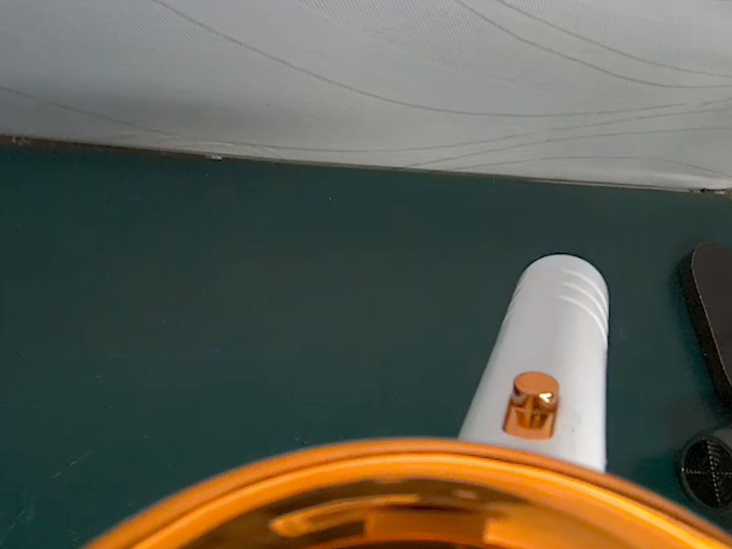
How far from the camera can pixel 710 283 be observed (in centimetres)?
70.7

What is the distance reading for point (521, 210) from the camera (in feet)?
2.250

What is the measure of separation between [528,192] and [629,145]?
13.7cm

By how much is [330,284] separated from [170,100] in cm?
17.7

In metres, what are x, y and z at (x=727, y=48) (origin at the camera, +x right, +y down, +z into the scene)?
(0.360, -0.206, 0.651)

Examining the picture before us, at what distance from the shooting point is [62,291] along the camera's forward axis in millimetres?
472

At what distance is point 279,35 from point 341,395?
252 mm

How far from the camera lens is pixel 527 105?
2.109 feet

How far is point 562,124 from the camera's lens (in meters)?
0.679

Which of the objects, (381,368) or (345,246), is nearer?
(381,368)

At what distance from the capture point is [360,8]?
0.505 metres

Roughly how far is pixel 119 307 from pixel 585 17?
0.435 m

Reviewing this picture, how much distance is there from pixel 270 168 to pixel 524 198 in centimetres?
27.1

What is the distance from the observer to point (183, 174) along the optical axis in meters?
0.560

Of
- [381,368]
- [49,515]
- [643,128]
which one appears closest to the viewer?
[49,515]

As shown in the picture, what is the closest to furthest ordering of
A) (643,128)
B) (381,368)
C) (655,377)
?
1. (381,368)
2. (655,377)
3. (643,128)

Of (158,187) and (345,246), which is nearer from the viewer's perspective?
(158,187)

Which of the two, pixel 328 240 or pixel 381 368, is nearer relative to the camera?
pixel 381 368

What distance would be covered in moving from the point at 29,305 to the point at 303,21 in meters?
0.266

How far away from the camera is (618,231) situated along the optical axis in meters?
0.726

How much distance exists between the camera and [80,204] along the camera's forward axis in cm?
51.3

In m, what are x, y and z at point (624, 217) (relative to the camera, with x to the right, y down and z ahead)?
(0.300, -0.059, 0.743)

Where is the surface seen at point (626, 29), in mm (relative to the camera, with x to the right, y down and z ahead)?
(234, -200, 594)
